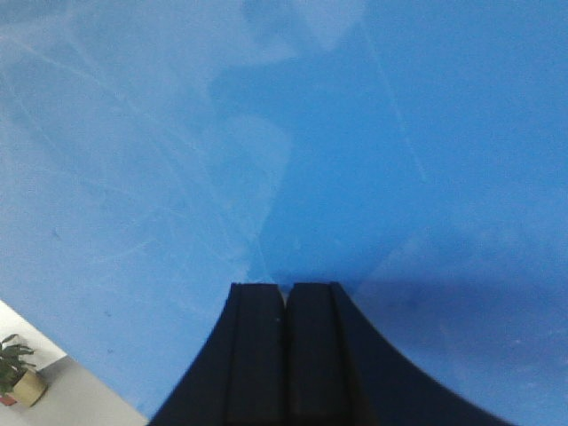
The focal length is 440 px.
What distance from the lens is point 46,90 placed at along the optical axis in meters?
0.11

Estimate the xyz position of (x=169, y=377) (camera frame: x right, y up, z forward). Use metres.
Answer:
(-0.042, -0.066, 0.162)

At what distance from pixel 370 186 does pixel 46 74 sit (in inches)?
3.32

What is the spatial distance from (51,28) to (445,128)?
93 mm

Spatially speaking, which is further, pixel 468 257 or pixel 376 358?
pixel 468 257

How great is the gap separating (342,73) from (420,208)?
0.127ft

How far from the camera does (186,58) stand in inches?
3.99

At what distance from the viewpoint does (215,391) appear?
7.2 cm

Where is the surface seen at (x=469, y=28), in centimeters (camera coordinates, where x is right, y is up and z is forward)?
(3.6, 3.3, 8.7)

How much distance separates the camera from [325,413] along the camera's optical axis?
7.2cm

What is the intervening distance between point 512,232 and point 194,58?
8.7cm

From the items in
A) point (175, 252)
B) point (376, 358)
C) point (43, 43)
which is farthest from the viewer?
point (175, 252)

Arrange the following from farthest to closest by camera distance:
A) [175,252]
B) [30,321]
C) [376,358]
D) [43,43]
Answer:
[30,321] > [175,252] > [43,43] > [376,358]

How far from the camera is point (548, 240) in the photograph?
10.8 cm

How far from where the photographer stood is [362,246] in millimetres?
118

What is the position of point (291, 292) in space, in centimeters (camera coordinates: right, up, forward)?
(0.2, -2.4, 11.4)

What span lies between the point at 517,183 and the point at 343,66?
4.8cm

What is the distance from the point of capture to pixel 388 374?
0.07 m

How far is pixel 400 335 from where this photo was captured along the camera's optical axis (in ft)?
0.43

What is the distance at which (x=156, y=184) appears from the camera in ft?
0.40

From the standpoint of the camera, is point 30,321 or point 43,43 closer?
point 43,43

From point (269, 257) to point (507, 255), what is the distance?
0.06 meters

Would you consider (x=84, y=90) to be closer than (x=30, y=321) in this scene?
Yes
